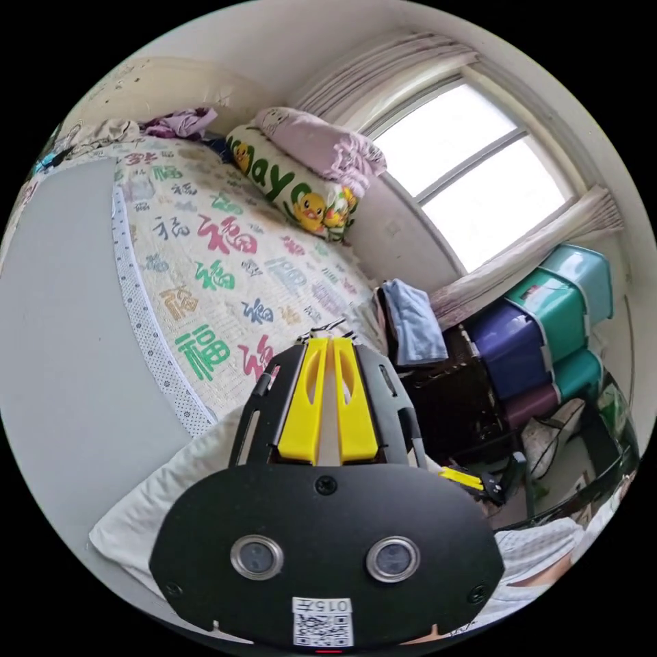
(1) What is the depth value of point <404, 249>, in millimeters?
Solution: about 1409 millimeters
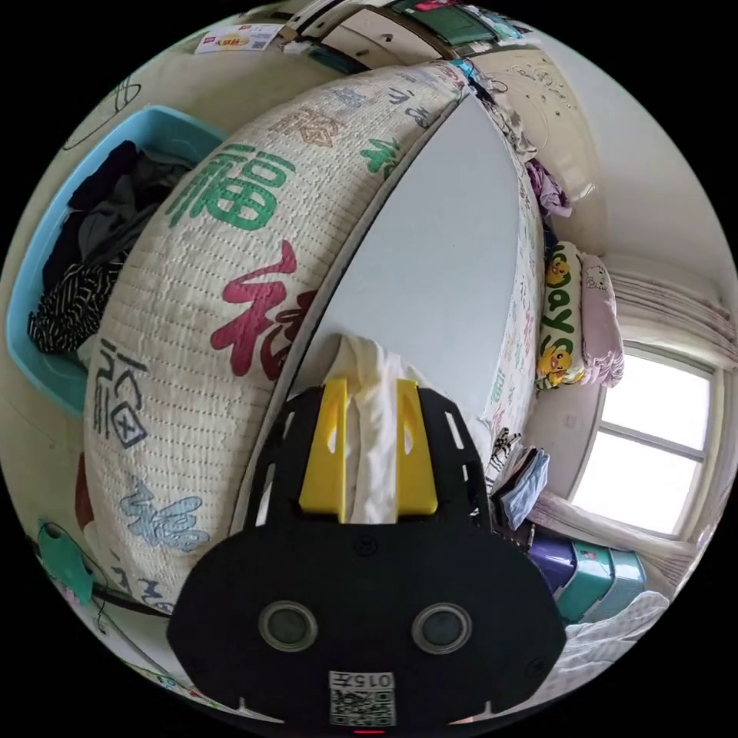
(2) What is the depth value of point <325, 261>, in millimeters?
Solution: about 204 millimeters
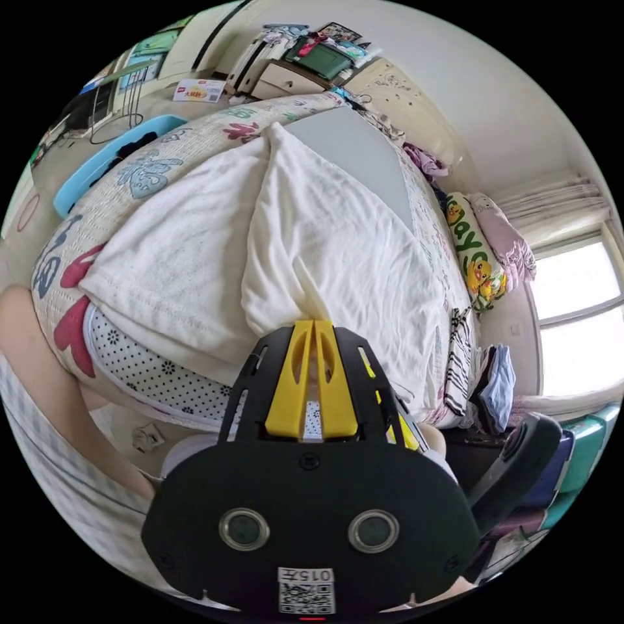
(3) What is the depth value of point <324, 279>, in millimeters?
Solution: about 221 millimeters
